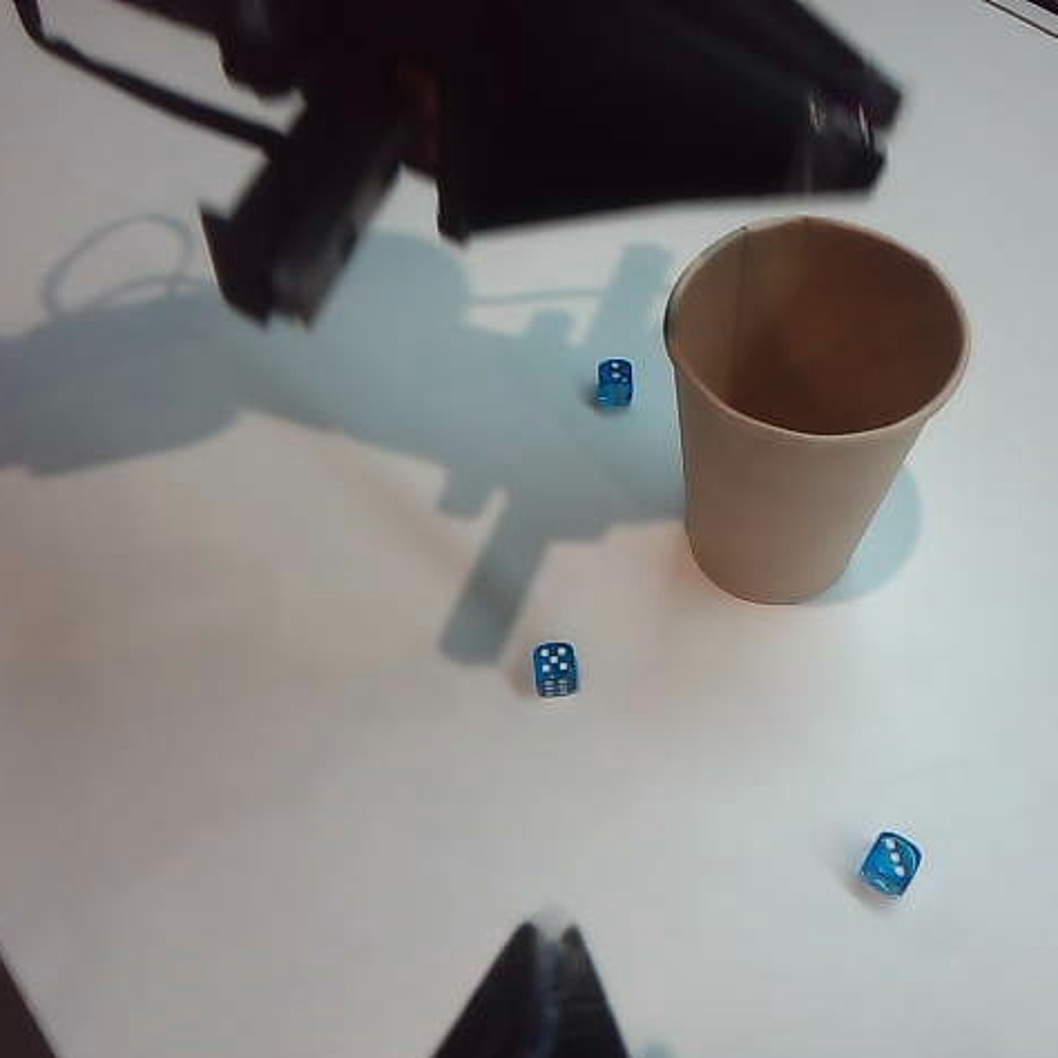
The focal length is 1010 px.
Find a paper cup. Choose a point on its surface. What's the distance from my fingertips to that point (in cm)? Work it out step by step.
Where the fingertips would meet: at (547, 927), depth ≈ 9.6 cm
Paper cup: at (815, 335), depth ≈ 29.4 cm
Forward = object depth − fingertip depth = 29.4 − 9.6 = 19.8 cm
Right of the fingertips ≈ 5.9 cm
Down from the fingertips ≈ -9.4 cm
Total distance = √(forward² + right² + down²) = √(19.8² + 5.9² + (-9.4)²) = 22.7 cm
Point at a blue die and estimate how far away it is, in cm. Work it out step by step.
Location: (889, 864)
Edges: (878, 887), (905, 839)
Size in pixels = √((905 − 878)² + (887 − 839)²) = 55 px
True size ≈ 1.4 cm
Depth = focal length × true size / size in pixels = 1010 × 1.4 / 55 = 25.7 cm
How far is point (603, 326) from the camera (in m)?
0.377
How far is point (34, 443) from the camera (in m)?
0.341
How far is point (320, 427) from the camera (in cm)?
34.7
